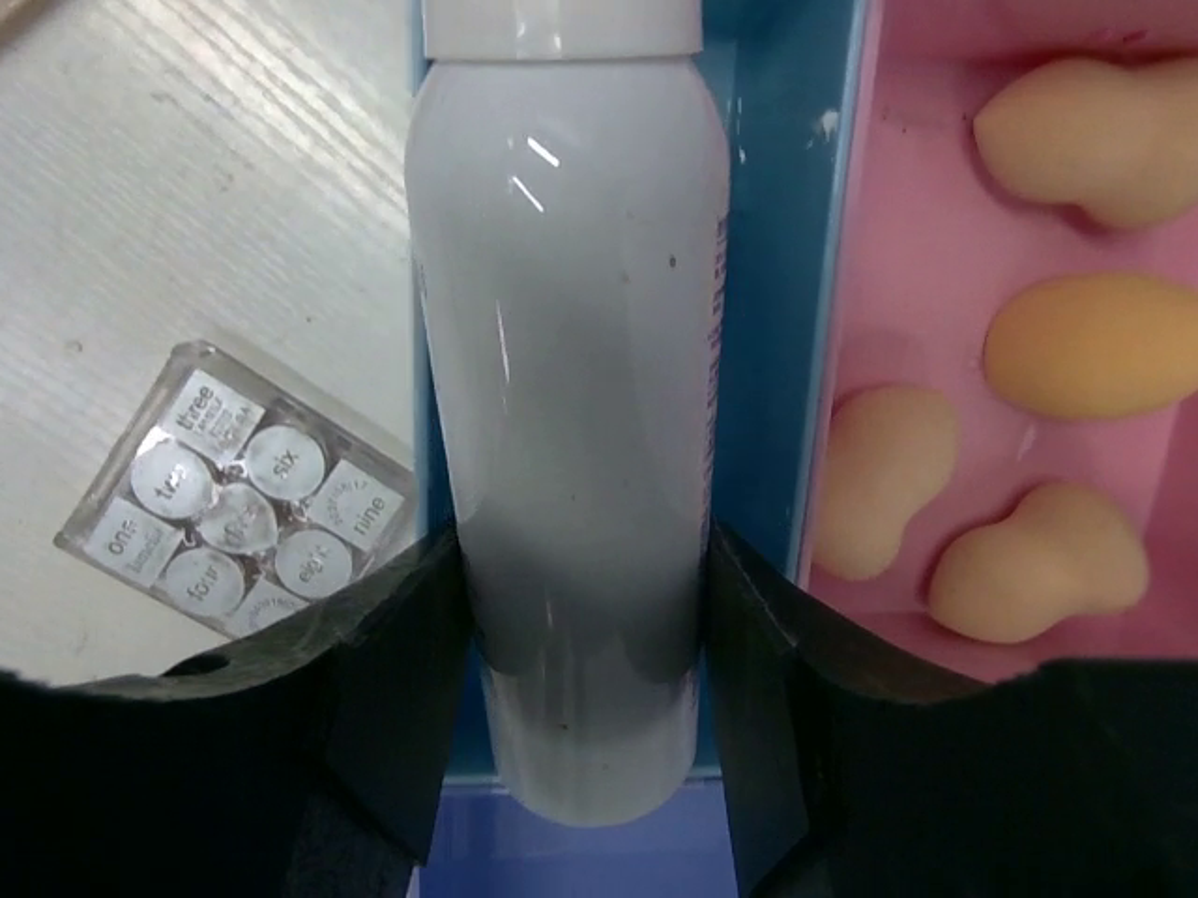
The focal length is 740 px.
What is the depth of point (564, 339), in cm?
9.3
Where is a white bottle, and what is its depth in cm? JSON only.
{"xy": [568, 144], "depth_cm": 8.3}
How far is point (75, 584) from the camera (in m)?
0.202
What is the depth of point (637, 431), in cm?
10.1
